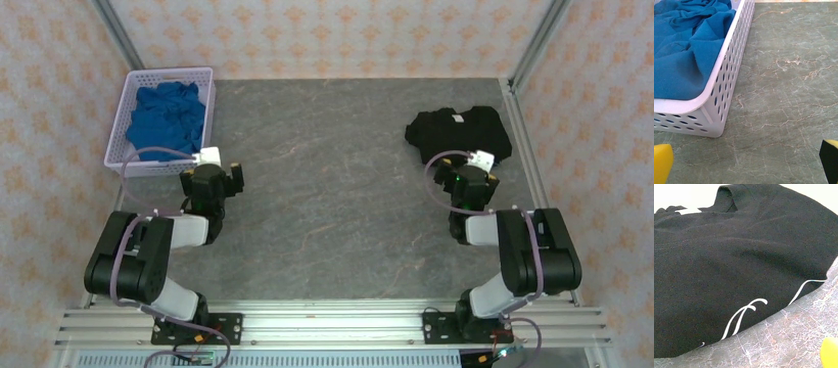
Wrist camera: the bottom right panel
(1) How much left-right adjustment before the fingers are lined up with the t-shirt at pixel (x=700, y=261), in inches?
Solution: 1.0 inches to the left
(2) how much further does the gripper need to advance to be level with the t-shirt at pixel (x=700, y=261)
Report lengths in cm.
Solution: approx. 6.9 centimetres
